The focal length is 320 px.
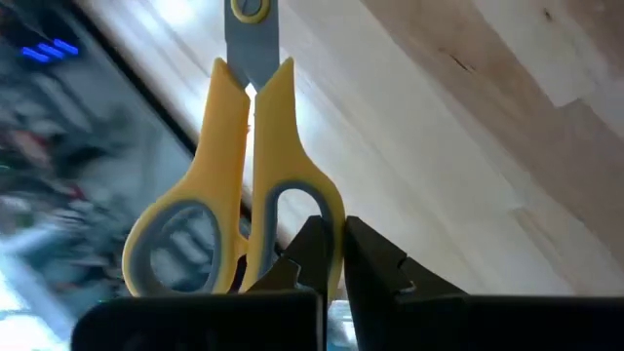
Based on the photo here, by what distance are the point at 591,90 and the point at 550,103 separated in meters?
0.016

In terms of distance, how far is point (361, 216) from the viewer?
0.304 meters

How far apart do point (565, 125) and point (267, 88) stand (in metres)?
0.154

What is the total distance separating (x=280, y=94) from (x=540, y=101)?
0.461 feet

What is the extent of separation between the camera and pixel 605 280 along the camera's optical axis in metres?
0.187

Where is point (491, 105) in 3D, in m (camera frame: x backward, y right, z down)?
(-0.175, 0.100, -0.040)

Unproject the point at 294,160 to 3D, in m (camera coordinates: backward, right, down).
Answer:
(-0.099, -0.006, -0.006)

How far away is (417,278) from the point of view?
6.5 cm

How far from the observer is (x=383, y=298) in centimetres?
6.3

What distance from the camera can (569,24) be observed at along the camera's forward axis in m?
0.138

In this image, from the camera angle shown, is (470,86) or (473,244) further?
(473,244)

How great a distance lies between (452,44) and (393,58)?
1.44 inches

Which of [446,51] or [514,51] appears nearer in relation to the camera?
[514,51]

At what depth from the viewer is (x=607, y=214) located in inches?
6.61

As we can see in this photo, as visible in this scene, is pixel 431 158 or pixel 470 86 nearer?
pixel 470 86

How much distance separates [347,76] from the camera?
0.743ft

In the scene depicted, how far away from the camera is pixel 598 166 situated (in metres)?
0.159

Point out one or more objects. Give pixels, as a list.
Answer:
- scissors [239, 185]
